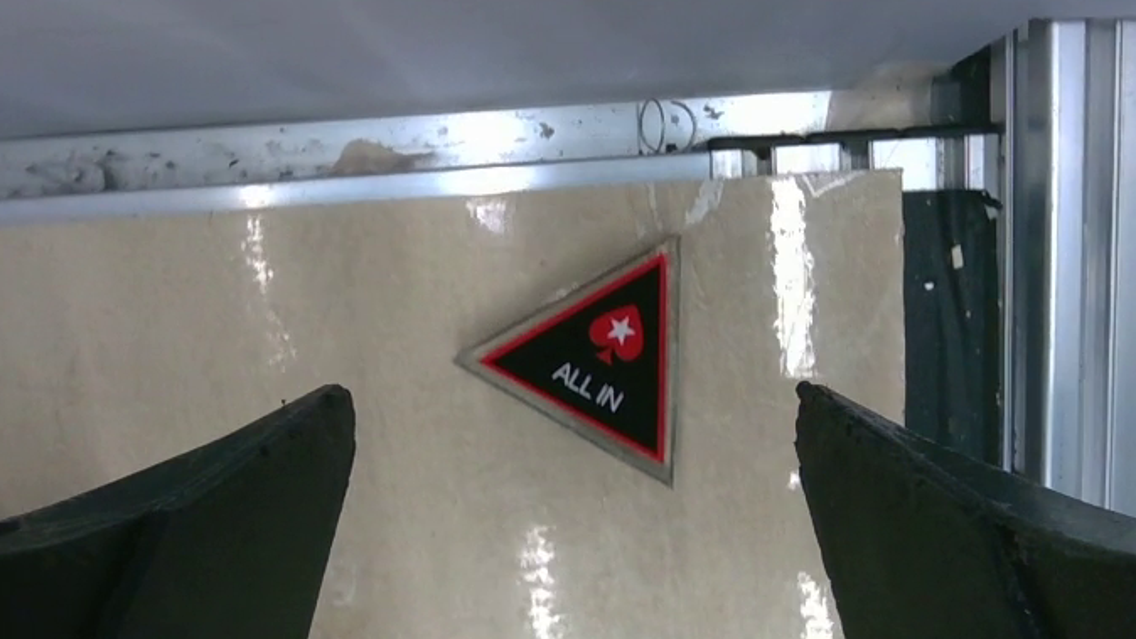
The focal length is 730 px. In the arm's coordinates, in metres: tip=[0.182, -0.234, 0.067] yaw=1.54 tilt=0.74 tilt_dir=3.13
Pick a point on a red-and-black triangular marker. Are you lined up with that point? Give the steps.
Red-and-black triangular marker: at (582, 359)
Spot straight below the gripper: (578, 364)
Gap right in the image ≈ 0.001 m
Gap up in the image ≈ 0.001 m
Image right, in the arm's axes = (cos(yaw), sin(yaw)) = (cos(1.54), sin(1.54)) = (0.031, 1.000)
Image up, in the arm's axes = (-sin(yaw), cos(yaw)) = (-1.000, 0.031)
Move = gap right × image right + gap up × image up = 0.001 × (0.031, 1.000) + 0.001 × (-1.000, 0.031) = (-0.001, 0.001) m
Goal = tip + move = (0.182, -0.234) + (-0.001, 0.001) = (0.181, -0.233) m
Distance to move = √((-0.001)² + 0.001²) = 0.001 m
Lined up (within 0.02 m)? 0.001 < 0.02, so yes
